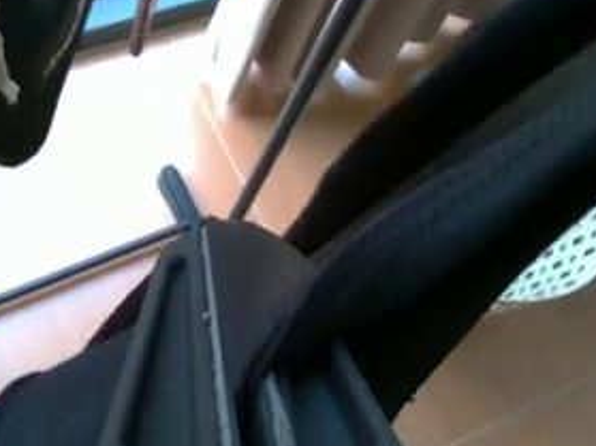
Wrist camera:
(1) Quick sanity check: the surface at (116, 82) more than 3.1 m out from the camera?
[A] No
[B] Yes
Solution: [A] No
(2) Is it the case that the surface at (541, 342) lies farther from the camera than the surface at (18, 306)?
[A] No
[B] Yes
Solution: [B] Yes
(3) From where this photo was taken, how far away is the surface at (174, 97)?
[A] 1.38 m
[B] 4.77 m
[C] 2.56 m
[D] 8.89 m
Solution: [A] 1.38 m
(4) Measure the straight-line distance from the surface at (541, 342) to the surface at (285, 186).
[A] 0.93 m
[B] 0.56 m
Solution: [B] 0.56 m
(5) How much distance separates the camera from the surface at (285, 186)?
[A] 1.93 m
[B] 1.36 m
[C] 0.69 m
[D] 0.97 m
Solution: [B] 1.36 m
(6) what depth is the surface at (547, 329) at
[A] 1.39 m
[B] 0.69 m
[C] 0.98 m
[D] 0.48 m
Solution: [A] 1.39 m
